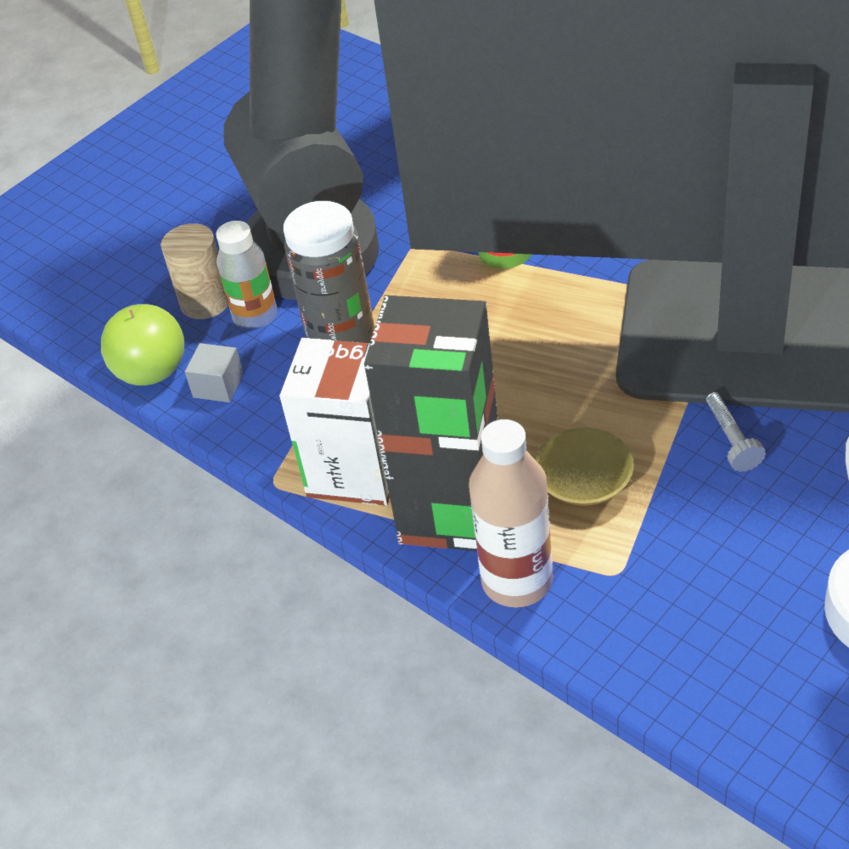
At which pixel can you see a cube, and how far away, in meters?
(214,373), 1.229 meters

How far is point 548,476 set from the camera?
45.13 inches

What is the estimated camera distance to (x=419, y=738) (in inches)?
68.50

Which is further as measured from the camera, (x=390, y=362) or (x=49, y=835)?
(x=49, y=835)

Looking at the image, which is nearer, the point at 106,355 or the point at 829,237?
the point at 829,237

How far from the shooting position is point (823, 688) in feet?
3.299

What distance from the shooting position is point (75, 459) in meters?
2.109

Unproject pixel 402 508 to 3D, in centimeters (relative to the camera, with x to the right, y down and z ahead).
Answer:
(-1.7, 6.4, 109.2)

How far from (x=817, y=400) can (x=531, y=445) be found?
0.773ft

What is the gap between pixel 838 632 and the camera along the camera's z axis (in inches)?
40.28

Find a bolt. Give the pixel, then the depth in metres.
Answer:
[742,446], 1.124 metres

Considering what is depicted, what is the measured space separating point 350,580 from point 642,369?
0.793 meters

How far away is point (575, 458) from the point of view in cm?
116.3

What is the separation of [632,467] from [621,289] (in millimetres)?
230

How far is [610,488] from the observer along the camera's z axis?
3.731 feet

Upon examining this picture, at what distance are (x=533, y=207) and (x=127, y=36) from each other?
6.298ft

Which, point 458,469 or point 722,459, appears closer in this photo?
point 458,469

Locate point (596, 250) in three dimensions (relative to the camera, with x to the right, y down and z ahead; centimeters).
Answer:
(14.3, -14.6, 119.5)

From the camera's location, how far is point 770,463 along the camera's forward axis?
1144 mm
